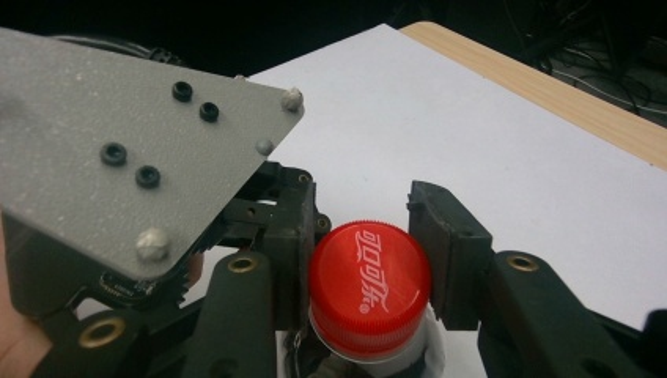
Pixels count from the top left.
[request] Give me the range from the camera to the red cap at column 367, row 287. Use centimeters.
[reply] 9.1 cm.
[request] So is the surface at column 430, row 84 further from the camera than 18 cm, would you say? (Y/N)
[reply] Y.
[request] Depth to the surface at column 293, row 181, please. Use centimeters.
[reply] 15.6 cm.
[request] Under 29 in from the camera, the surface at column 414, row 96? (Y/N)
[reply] Y.
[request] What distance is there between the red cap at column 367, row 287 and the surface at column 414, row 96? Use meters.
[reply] 0.369 m.
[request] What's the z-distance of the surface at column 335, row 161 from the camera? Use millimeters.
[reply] 357 mm.
